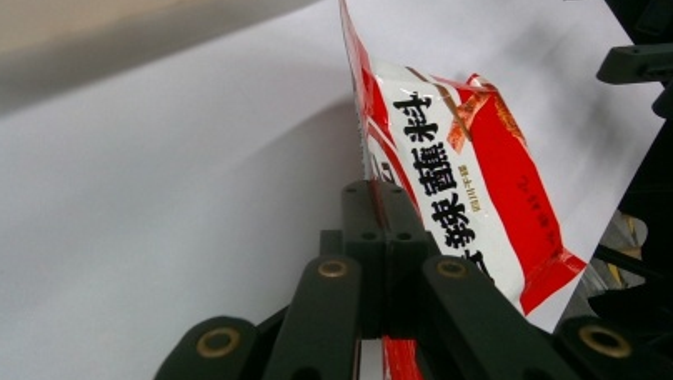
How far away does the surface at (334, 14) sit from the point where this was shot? 218 millimeters
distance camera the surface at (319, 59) 204 millimeters
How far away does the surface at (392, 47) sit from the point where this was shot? 233 millimeters
